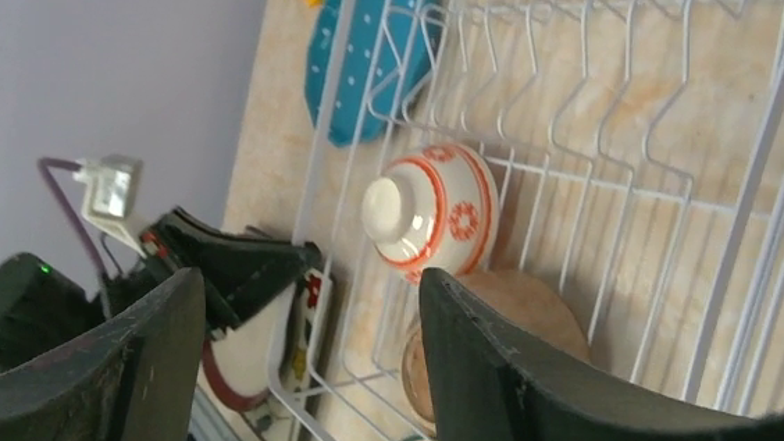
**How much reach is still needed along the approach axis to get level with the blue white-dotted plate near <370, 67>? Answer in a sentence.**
Counting only the direction the gripper points, the blue white-dotted plate near <370, 67> is ahead of the jaw tips by 36.1 centimeters.

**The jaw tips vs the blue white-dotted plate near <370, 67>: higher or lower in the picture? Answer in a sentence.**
The jaw tips are lower in the picture.

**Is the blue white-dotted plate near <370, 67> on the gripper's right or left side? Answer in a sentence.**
The blue white-dotted plate near <370, 67> is positioned to the gripper's right.

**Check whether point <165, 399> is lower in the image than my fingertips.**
Yes.

